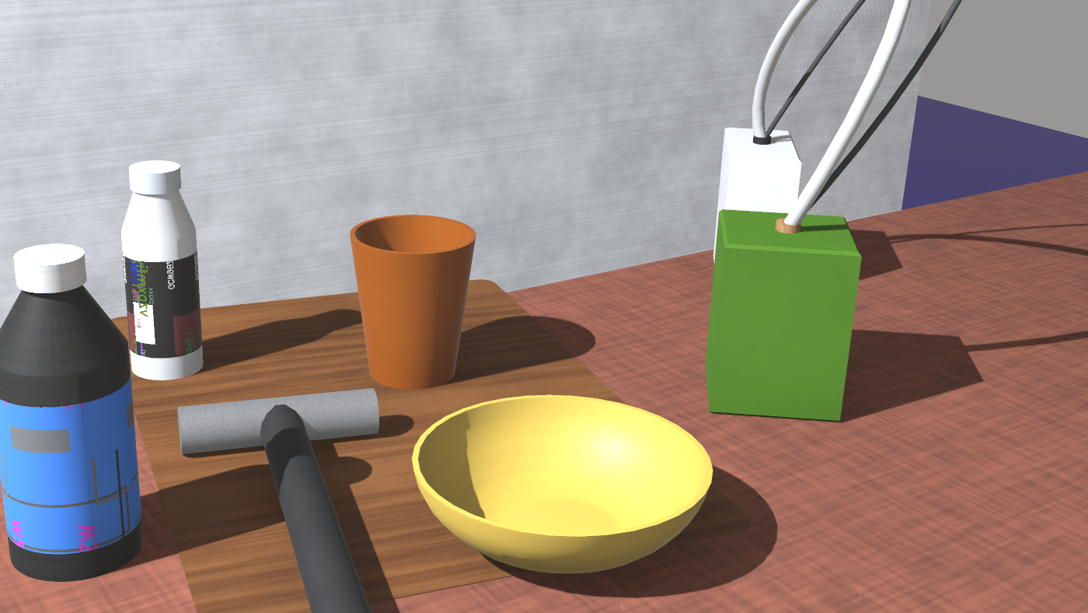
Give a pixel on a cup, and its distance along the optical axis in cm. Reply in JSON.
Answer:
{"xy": [412, 295], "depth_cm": 81.5}

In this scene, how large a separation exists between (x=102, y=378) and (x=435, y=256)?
0.808ft

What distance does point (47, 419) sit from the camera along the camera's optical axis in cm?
60.2

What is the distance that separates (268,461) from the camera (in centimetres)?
72.2

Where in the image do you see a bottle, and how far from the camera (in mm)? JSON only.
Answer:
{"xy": [66, 425], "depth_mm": 606}

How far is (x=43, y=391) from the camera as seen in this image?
23.52 inches

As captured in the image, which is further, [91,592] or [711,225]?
[711,225]

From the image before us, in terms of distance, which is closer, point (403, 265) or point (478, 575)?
point (478, 575)

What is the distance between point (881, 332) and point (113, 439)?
1.850 feet

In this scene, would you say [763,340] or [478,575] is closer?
[478,575]

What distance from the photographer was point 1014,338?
971mm

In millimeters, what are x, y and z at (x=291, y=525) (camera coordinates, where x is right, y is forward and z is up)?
(-122, 653, -106)

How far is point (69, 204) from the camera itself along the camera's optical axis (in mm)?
1157

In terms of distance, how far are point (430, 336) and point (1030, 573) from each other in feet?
1.209

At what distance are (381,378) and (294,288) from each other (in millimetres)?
489

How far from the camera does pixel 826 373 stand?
2.675ft

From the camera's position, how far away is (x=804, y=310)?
0.802 m

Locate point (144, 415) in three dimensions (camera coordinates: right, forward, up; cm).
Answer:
(-23.6, 79.7, -6.5)

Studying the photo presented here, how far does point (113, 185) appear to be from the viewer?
1.174 meters
